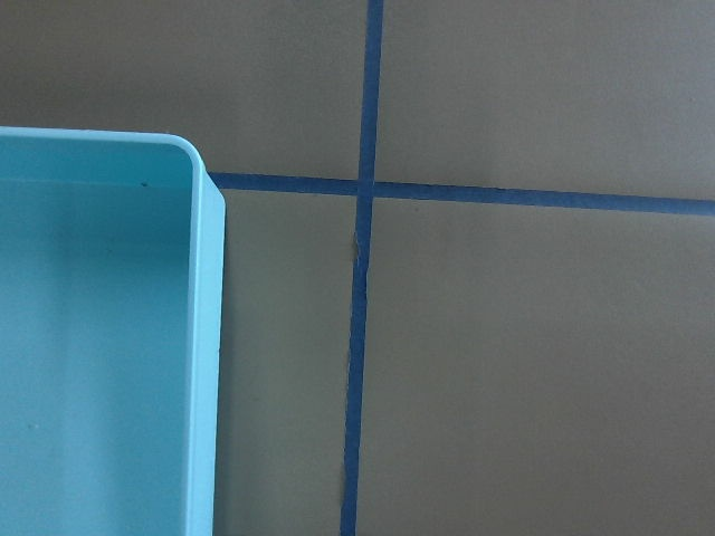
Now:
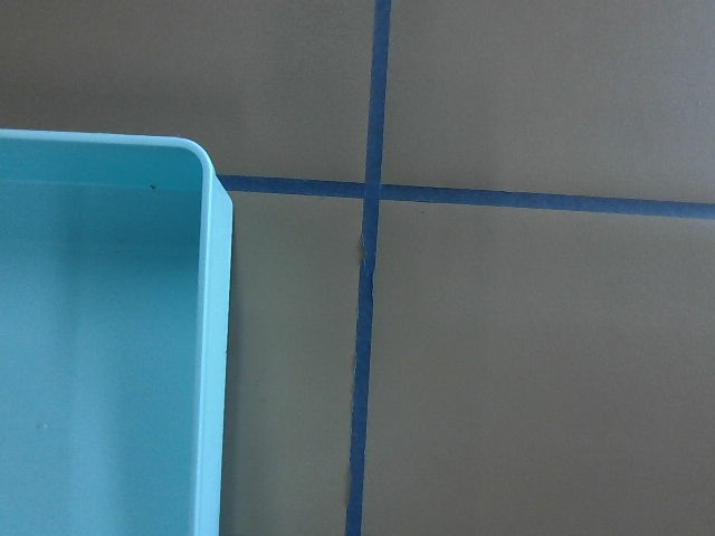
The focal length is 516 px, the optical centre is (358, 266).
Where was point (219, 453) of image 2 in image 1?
[212, 453]
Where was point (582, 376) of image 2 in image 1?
[577, 374]
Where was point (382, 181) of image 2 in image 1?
[376, 178]
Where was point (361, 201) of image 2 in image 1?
[354, 198]
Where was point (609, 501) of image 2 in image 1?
[604, 499]
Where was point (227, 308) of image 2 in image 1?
[220, 307]
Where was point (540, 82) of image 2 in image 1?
[533, 78]
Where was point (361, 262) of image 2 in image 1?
[354, 260]
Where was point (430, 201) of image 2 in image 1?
[424, 198]
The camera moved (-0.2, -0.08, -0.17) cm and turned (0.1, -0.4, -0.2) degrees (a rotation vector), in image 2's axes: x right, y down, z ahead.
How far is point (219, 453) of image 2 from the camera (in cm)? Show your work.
In image 1: (212, 453)
Lens distortion: small
Corrected for the turn = (212, 453) rotated by (-0.1, 0.4, 0.2) degrees = (215, 453)
Disparity in x = 215 - 219 = -4 px, too small to triangulate
Estimated depth ≈ 31.9 cm
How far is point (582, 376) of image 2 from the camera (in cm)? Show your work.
In image 1: (577, 374)
Lens distortion: small
Corrected for the turn = (577, 374) rotated by (-0.1, 0.4, 0.2) degrees = (581, 376)
Disparity in x = 581 - 582 = -1 px, too small to triangulate
Estimated depth ≈ 34.7 cm
